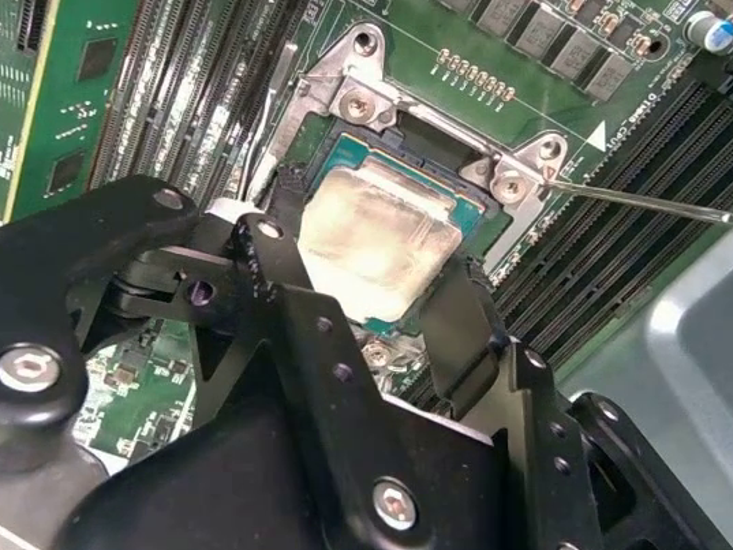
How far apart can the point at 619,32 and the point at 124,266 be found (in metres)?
0.121

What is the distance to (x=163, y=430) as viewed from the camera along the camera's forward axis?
0.686 feet

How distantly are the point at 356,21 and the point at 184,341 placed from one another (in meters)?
0.117

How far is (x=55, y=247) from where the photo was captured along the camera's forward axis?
0.076 meters

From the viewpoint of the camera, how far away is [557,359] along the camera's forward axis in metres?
0.188

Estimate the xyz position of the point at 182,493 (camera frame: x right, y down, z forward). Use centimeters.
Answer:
(-2.0, 2.3, 5.7)

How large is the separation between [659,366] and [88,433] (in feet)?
0.680

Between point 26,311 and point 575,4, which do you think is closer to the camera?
point 26,311

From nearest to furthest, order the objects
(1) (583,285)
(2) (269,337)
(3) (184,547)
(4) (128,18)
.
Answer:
(3) (184,547)
(2) (269,337)
(4) (128,18)
(1) (583,285)

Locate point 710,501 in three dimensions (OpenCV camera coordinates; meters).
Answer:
(0.086, 0.056, 0.138)

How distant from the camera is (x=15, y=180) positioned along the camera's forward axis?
0.360 feet

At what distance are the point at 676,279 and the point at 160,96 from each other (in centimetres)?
15.9

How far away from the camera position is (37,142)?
10.9 centimetres

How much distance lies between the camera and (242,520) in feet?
0.190

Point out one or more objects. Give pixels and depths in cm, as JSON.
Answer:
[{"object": "thin metal rod", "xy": [669, 209], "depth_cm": 11.1}, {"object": "screwed bracket", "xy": [518, 180], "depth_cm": 14.3}, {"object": "cpu", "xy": [376, 238], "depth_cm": 14.8}]

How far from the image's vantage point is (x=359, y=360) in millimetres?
83

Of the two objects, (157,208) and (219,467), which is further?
(157,208)

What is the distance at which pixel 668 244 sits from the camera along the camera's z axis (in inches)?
6.42
